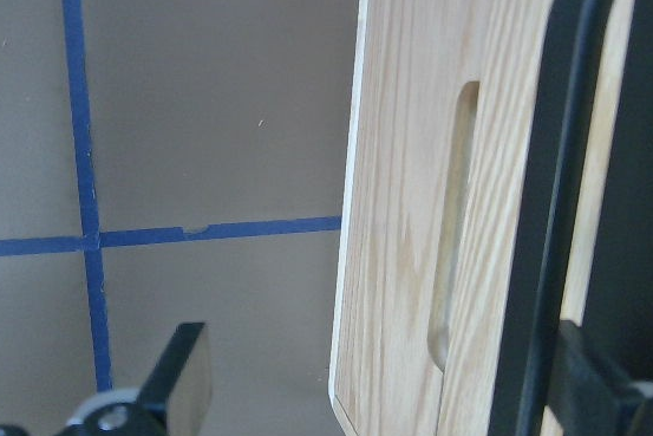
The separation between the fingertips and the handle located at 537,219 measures 0.06 m.
